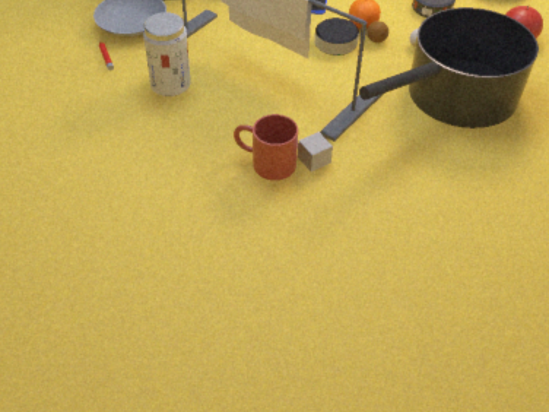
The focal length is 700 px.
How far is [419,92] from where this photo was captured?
49.23 inches

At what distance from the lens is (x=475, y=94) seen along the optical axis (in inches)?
46.45

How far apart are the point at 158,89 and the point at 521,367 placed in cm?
75.0

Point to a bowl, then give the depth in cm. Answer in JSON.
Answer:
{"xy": [127, 13], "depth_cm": 144.9}

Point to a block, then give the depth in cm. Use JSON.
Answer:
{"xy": [314, 151], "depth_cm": 114.0}

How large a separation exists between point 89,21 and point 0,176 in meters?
0.45

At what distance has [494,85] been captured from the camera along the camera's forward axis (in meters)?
1.17

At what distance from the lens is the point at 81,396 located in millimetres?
900

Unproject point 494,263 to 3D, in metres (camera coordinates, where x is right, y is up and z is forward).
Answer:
(0.317, -0.082, 1.053)

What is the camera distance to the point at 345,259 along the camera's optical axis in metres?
1.05

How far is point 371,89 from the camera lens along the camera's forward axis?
1.08 m

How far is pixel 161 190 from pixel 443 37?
23.82 inches

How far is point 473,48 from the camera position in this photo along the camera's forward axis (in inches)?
52.68

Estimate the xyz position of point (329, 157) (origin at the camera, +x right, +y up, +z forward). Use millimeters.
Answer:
(89, 81, 1163)

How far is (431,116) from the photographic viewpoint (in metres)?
1.25
